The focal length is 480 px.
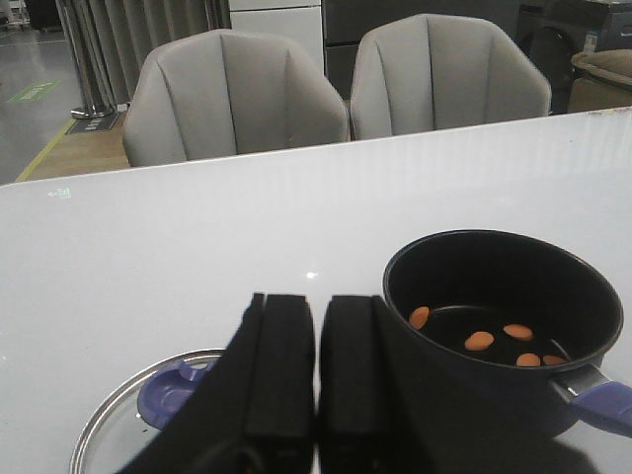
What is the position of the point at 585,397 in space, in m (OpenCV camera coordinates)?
(0.159, 0.108, 0.290)

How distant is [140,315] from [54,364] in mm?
87

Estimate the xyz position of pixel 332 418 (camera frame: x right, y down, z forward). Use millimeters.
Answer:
(2, 32, 78)

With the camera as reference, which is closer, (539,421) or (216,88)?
(539,421)

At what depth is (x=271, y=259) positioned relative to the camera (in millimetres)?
584

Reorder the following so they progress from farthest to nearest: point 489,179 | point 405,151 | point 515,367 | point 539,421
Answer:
1. point 405,151
2. point 489,179
3. point 539,421
4. point 515,367

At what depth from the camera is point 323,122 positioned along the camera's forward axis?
1.099 meters

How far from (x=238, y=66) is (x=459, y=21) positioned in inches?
21.85

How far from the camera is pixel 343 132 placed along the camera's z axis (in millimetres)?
1093

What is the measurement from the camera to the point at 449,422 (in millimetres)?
66

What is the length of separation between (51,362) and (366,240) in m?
0.362

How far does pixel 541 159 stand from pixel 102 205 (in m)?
0.697

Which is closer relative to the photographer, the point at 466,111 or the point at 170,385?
the point at 170,385

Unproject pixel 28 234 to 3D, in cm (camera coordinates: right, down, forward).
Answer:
(-39.4, 2.7, 66.7)

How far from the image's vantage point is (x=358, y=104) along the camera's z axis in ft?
3.610

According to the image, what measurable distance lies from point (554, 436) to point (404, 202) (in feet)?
1.268

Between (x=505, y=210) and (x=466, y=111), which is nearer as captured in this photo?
(x=505, y=210)

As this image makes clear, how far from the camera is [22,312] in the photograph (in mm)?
521

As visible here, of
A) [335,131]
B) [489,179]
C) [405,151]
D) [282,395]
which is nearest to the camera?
[282,395]

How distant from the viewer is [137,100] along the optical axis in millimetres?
1032

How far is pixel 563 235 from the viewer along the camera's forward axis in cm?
59.5

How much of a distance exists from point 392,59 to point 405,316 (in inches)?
34.25

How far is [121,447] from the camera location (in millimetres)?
371
